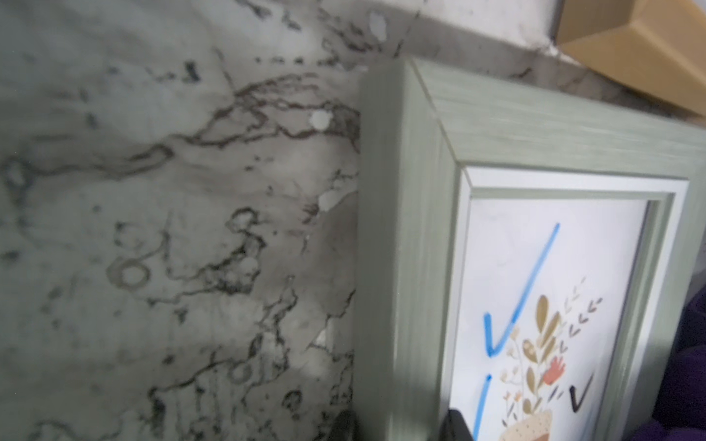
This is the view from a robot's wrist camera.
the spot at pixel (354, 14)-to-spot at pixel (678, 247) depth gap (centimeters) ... 3.9
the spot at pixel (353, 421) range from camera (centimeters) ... 8.0
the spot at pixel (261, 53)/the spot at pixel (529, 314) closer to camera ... spot at pixel (261, 53)
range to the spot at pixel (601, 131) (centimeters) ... 8.1
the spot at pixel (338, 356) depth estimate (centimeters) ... 8.6
